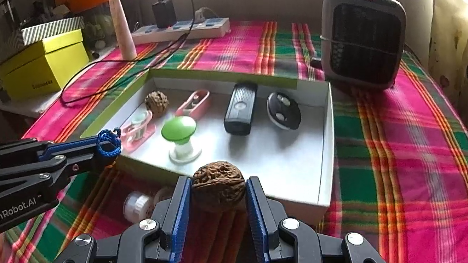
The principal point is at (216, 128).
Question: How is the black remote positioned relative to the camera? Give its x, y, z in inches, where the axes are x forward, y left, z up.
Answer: (8.2, -0.9, 0.3)

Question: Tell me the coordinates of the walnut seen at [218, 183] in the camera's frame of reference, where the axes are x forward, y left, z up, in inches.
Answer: (4.4, -0.1, -1.1)

